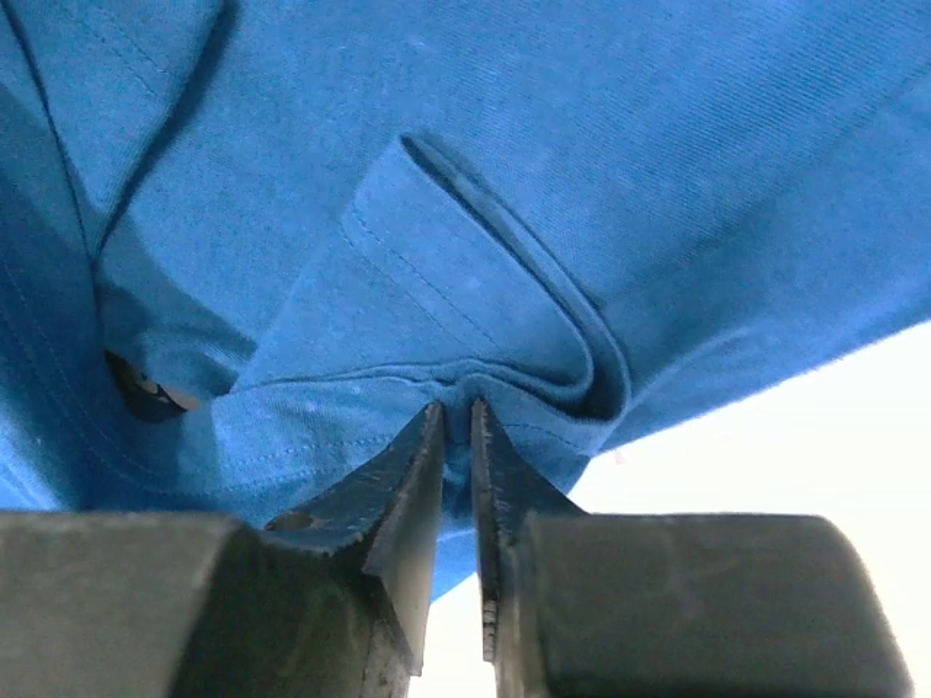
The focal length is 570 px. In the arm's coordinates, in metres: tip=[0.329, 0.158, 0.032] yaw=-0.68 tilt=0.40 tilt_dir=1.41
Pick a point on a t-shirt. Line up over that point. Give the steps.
T-shirt: pixel (480, 175)
Where the gripper would land: (456, 416)
Gap right in the image ≈ 0.005 m
Gap up in the image ≈ 0.061 m
Image right, in the arm's axes = (cos(yaw), sin(yaw)) = (cos(-0.68), sin(-0.68)) = (0.778, -0.629)
Image up, in the arm's axes = (-sin(yaw), cos(yaw)) = (0.629, 0.778)
Move = gap right * image right + gap up * image up = 0.005 * (0.778, -0.629) + 0.061 * (0.629, 0.778) = (0.042, 0.044) m
Target = tip + move = (0.329, 0.158) + (0.042, 0.044) = (0.371, 0.202) m
Distance to move = sqrt(0.042^2 + 0.044^2) = 0.061 m
Lined up before moving (within 0.02 m)? 0.061 >= 0.02, so no
